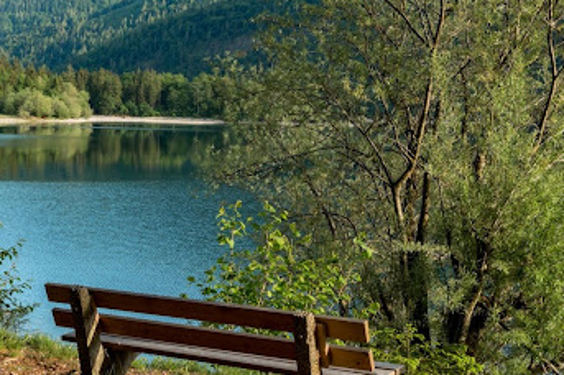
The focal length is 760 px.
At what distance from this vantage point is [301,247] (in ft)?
47.0

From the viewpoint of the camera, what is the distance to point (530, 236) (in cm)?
1096

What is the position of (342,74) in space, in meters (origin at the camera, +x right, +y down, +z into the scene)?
(1.03, -1.91, 12.94)

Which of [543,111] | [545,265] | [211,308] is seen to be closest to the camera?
[211,308]

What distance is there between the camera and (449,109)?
12.6 m

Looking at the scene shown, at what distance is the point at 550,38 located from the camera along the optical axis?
12.5 m

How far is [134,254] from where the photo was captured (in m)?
27.0

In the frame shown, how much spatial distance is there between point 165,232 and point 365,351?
26.5 m

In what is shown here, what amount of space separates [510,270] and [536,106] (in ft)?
11.3

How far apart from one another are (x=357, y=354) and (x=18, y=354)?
382cm

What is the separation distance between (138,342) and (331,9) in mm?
8489

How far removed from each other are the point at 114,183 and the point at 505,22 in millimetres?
38892

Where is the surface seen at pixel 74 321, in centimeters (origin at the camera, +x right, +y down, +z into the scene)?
(-156, 101, 573)

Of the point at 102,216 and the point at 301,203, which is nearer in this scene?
the point at 301,203

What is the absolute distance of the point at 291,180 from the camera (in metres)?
14.6

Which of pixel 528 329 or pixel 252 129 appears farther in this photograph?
pixel 252 129

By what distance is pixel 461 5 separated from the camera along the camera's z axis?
1231 cm

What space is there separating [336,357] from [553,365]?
23.4 ft

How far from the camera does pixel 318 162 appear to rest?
14.3 meters

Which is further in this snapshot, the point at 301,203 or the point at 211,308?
the point at 301,203

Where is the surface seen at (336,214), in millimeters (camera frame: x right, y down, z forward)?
(1017, 508, 14422)

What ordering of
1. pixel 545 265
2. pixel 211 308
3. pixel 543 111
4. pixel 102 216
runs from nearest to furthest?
pixel 211 308 → pixel 545 265 → pixel 543 111 → pixel 102 216

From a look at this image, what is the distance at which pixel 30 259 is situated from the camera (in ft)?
83.8
